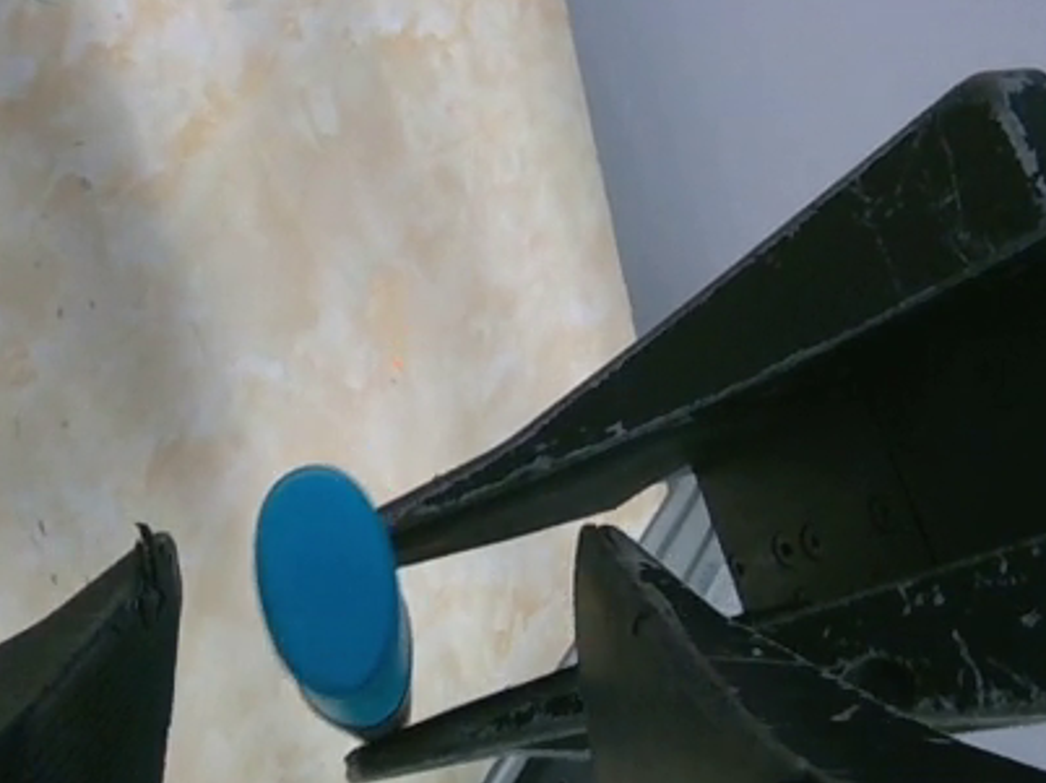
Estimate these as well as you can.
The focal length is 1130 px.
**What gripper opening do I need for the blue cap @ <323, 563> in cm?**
1.5 cm

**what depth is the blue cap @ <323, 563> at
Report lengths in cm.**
12.5 cm

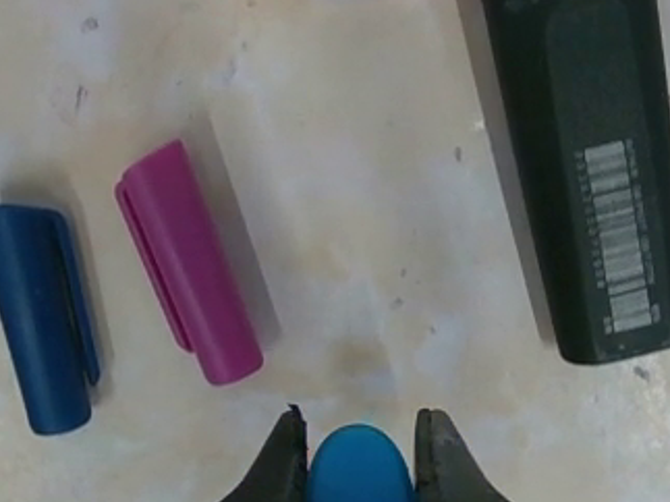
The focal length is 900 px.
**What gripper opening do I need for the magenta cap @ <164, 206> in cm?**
1.3 cm

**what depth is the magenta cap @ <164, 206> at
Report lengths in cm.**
14.8 cm

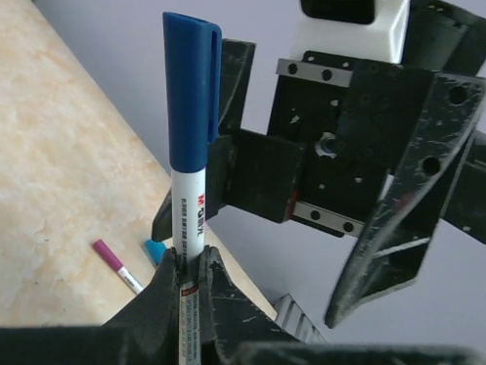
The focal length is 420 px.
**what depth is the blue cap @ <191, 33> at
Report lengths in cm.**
9.5 cm

